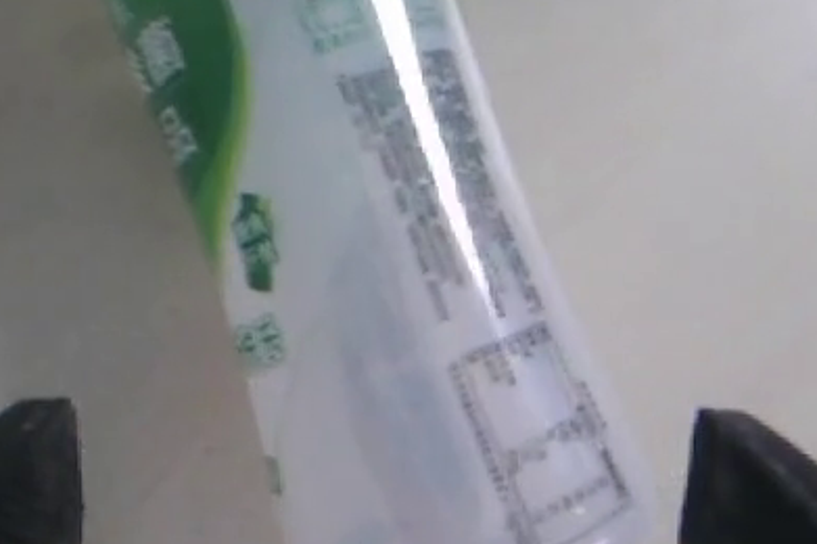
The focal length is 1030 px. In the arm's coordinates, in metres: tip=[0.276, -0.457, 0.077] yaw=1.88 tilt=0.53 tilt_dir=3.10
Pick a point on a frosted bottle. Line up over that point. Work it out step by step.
Frosted bottle: at (370, 233)
Going straight down, the gripper lands at: (346, 450)
Error right in the picture ≈ 0.003 m
Error up in the picture ≈ 0.033 m
Picture right, in the arm's axes = (cos(yaw), sin(yaw)) = (cos(1.88), sin(1.88)) = (-0.304, 0.953)
Picture up, in the arm's axes = (-sin(yaw), cos(yaw)) = (-0.953, -0.304)
Move = error right × picture right + error up × picture up = 0.003 × (-0.304, 0.953) + 0.033 × (-0.953, -0.304) = (-0.032, -0.007) m
New position = tip + move = (0.276, -0.457) + (-0.032, -0.007) = (0.244, -0.464) m
Distance to move = √((-0.032)² + (-0.007)²) = 0.033 m
Lined up to begin with (within 0.02 m)? 0.033 ≥ 0.02, so no
